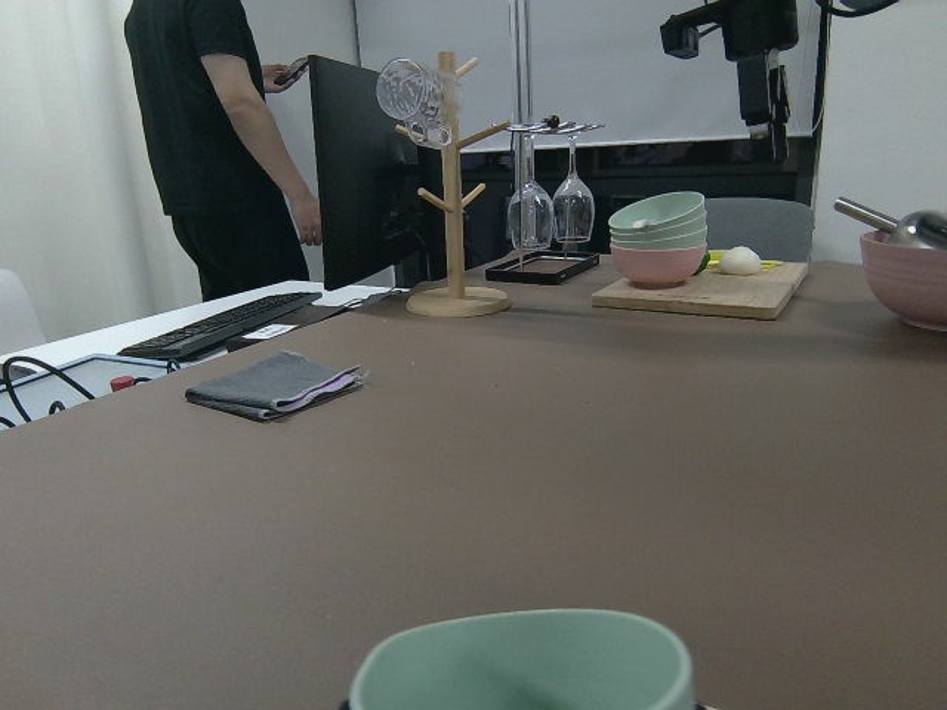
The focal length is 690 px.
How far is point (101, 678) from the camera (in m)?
0.304
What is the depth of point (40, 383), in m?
0.945
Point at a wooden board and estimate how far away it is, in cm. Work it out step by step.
Location: (761, 295)
Edges: (594, 305), (794, 290)
Apparent span = sqrt((794 - 594)^2 + (305 - 290)^2) = 201 px
Physical span ≈ 26.4 cm
Depth = focal length * physical span / apparent span = 690 * 26.4 / 201 = 90.6 cm
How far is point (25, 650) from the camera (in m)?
0.324
